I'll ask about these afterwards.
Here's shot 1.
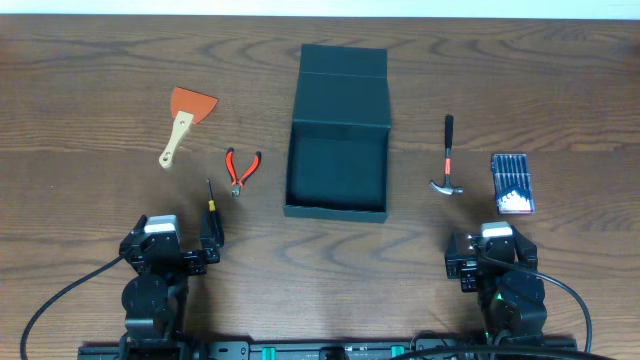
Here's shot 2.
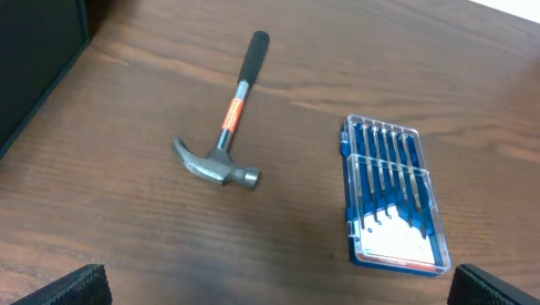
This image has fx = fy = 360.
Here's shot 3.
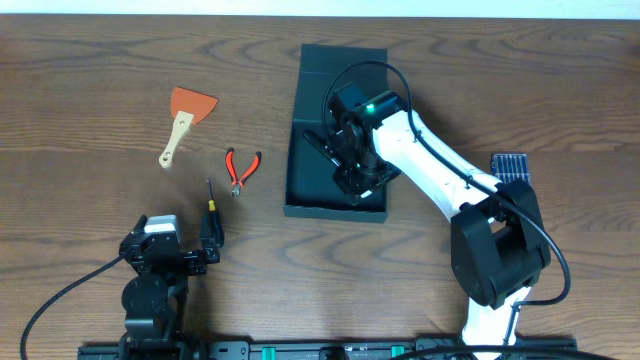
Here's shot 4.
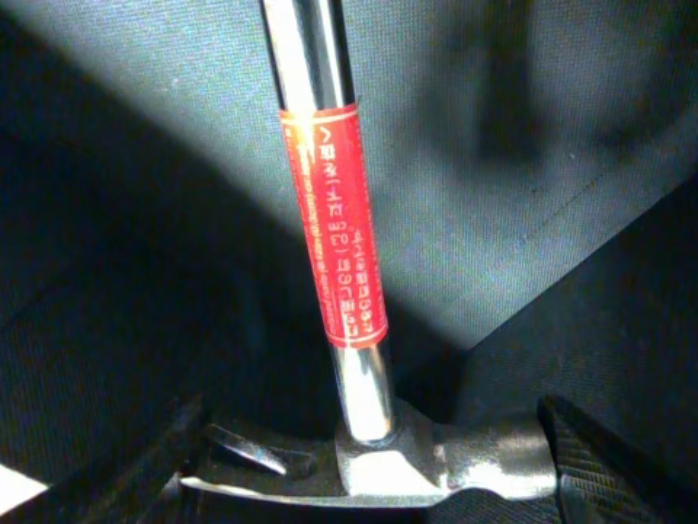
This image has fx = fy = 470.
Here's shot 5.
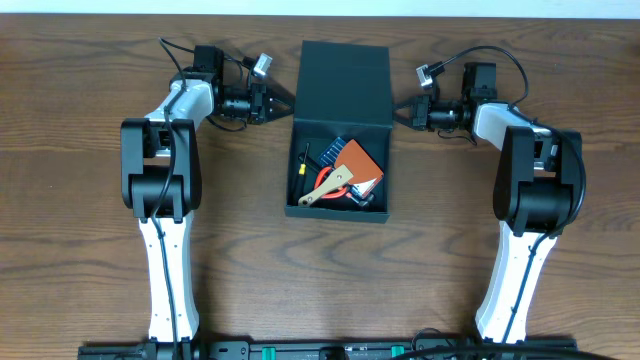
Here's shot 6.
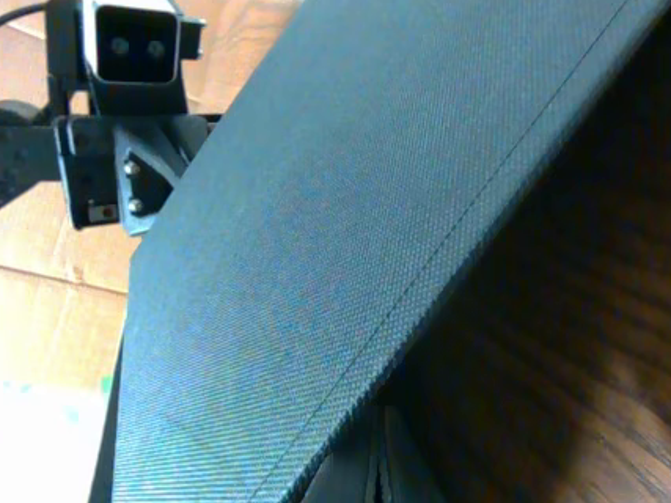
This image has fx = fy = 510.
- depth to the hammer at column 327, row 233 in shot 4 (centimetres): 6
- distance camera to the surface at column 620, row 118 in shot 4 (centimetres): 12
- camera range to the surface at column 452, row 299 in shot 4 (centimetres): 16
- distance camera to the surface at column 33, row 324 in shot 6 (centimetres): 100
